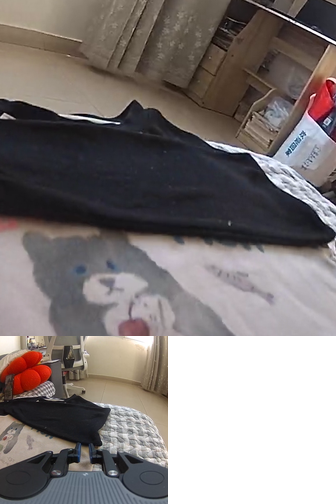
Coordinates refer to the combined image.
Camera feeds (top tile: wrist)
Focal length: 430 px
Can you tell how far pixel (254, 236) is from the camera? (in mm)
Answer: Approx. 319 mm.
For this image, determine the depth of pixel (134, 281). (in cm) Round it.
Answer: Approx. 22 cm.
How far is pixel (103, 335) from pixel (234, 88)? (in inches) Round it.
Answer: Approx. 100 in.
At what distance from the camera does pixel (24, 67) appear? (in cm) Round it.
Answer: Approx. 186 cm.
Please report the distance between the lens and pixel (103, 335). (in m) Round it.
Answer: Approx. 0.18 m.
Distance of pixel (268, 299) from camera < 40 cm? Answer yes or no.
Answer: Yes.
